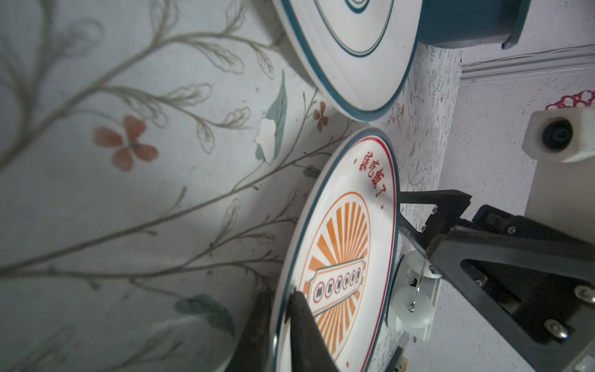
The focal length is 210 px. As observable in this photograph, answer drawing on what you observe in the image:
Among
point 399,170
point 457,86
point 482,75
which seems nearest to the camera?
point 399,170

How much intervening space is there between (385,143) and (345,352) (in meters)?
0.152

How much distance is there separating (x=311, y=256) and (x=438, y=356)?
2.664ft

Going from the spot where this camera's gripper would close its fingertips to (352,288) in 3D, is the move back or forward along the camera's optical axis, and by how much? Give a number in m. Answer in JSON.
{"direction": "forward", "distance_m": 0.068}

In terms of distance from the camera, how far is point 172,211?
0.202 feet

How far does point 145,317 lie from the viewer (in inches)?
2.39

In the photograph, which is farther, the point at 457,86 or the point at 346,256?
the point at 457,86

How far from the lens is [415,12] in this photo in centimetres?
14.4

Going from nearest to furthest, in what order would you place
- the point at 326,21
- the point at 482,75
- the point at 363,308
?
the point at 326,21 → the point at 363,308 → the point at 482,75

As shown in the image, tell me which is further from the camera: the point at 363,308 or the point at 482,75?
the point at 482,75

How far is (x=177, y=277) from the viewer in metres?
0.066

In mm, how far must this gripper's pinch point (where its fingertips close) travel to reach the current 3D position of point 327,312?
58

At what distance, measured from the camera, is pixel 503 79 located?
0.618 metres

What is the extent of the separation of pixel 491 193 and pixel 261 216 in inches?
31.66

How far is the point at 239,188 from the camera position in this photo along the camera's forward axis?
78 millimetres

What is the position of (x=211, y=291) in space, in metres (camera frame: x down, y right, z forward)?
(0.037, -0.025, 0.076)

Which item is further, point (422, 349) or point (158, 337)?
point (422, 349)

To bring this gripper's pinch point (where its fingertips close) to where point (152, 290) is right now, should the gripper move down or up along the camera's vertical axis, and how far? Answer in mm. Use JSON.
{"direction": "up", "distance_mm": 22}

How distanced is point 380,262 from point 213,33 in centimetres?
20.2

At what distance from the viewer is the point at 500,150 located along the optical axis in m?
0.599

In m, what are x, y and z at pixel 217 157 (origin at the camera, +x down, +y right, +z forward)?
(-0.008, -0.021, 0.069)

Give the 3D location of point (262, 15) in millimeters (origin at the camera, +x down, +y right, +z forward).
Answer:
(-55, -6, 73)

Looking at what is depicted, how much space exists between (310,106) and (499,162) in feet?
2.609

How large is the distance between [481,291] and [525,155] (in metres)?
0.738

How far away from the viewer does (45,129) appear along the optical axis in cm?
4.1

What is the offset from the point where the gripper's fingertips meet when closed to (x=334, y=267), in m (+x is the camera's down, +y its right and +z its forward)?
(-0.001, 0.036, 0.040)

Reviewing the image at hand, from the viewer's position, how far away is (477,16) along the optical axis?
0.472 ft
